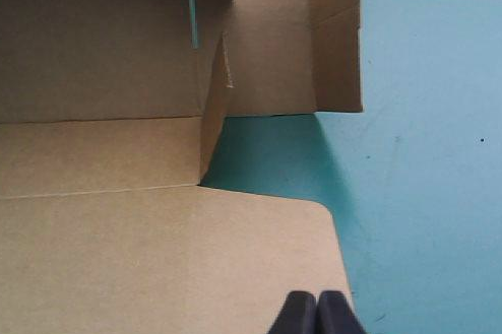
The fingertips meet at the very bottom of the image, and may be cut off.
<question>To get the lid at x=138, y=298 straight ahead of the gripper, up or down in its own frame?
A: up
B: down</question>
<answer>B</answer>
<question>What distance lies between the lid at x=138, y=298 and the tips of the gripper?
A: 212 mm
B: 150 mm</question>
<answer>A</answer>
